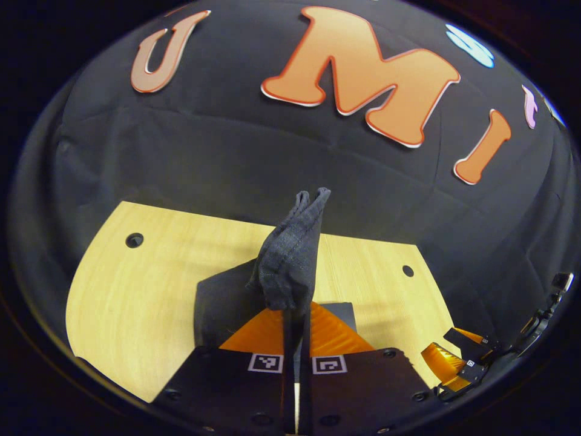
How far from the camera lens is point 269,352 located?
7.0cm

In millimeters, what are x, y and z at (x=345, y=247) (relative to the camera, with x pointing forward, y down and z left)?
(658, 118, -193)

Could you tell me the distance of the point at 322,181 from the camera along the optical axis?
1.712ft

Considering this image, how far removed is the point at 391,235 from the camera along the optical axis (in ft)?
2.317

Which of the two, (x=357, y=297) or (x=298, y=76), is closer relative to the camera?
(x=298, y=76)

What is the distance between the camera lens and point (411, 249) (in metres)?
0.769

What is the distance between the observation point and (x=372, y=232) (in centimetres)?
69.2

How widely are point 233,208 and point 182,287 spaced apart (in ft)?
1.020

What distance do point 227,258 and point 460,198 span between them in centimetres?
83.8

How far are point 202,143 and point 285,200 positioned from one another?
0.990 ft

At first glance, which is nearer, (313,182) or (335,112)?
(335,112)

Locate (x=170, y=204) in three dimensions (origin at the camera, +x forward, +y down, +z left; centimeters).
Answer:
(55.7, -5.4, 39.9)

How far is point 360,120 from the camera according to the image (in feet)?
1.210

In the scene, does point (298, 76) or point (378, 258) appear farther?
point (378, 258)

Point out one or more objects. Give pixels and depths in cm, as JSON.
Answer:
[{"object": "bunched cuffs", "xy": [289, 260], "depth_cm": 12.8}]

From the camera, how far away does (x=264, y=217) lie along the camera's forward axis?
62.3 cm

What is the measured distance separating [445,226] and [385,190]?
1.328ft

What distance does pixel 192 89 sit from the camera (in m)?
0.291
